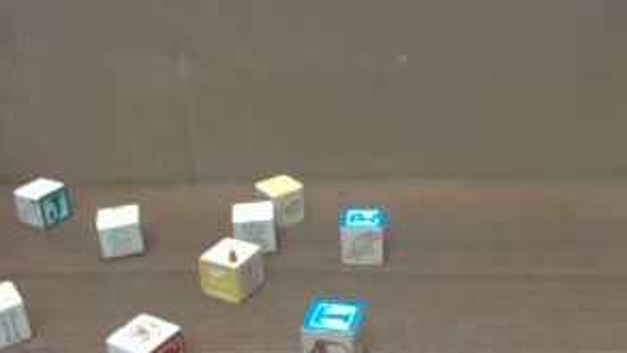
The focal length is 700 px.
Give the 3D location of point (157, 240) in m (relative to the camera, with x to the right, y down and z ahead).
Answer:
(-0.124, 0.051, 0.555)

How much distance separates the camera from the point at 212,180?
0.660 metres

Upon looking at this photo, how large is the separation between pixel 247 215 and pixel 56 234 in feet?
0.568

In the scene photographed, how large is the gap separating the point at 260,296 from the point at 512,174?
0.282m

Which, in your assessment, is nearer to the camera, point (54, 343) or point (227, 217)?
point (54, 343)

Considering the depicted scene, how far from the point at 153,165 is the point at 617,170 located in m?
0.427

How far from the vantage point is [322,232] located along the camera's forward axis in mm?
549

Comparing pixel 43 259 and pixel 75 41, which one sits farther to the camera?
pixel 75 41

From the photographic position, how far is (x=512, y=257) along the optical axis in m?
0.495

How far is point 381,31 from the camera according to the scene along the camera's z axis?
1.928 feet

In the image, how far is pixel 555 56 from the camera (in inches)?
22.89

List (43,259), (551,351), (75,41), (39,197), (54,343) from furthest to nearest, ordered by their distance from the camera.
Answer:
(75,41), (39,197), (43,259), (54,343), (551,351)

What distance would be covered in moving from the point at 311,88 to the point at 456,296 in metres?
0.243

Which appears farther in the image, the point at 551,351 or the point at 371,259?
the point at 371,259

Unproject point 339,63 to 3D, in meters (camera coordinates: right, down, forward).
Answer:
(0.023, -0.098, 0.603)

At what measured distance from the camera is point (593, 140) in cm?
60.8

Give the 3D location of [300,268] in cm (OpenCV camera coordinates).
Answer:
(-0.9, 6.7, 50.2)

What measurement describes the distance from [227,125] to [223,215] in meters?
0.092

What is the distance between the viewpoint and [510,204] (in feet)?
1.877

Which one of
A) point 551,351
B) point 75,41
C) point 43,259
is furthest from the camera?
point 75,41

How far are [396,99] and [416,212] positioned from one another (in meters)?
0.105

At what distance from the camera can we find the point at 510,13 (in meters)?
0.571

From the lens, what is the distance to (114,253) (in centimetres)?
52.9
